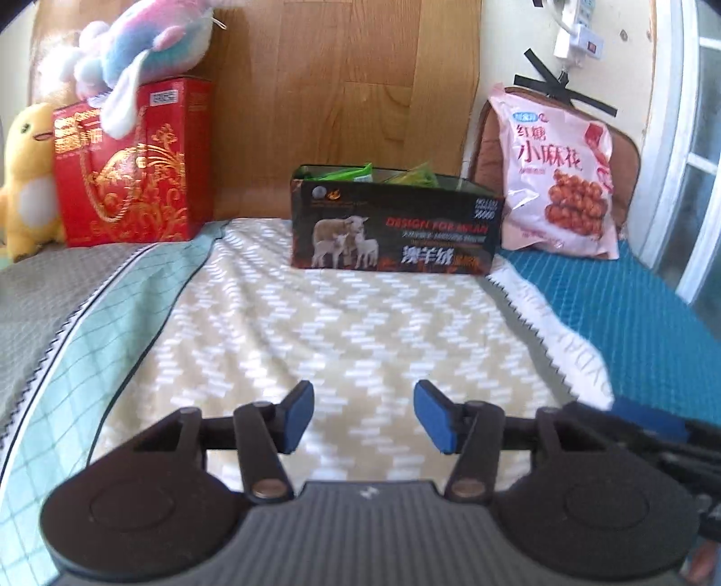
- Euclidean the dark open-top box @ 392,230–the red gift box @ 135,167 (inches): 11.9
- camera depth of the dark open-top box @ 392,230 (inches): 11.5
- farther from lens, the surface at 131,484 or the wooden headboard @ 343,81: wooden headboard @ 343,81
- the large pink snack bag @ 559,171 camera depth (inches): 14.1
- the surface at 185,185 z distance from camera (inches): 12.6
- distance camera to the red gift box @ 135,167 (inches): 11.4
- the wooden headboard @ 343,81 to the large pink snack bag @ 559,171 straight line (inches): 11.9
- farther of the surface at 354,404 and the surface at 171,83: surface at 171,83
